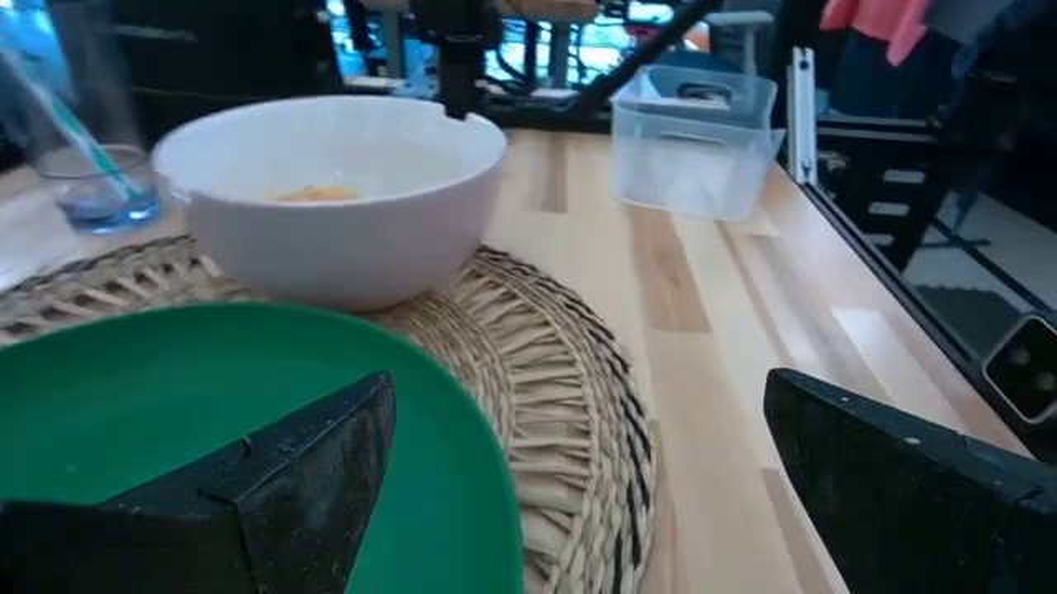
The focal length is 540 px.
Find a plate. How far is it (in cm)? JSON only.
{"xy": [134, 390], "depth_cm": 23.9}
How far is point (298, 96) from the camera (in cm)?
50.0
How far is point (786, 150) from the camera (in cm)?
58.5
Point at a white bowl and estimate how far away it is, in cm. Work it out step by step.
Position in the image: (350, 254)
Edges: (170, 195), (491, 208)
Apparent size = √((491 - 170)² + (208 - 195)²) = 321 px
Actual size ≈ 15.3 cm
Depth = focal length × actual size / apparent size = 540 × 15.3 / 321 = 25.7 cm
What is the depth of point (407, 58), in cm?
200.1
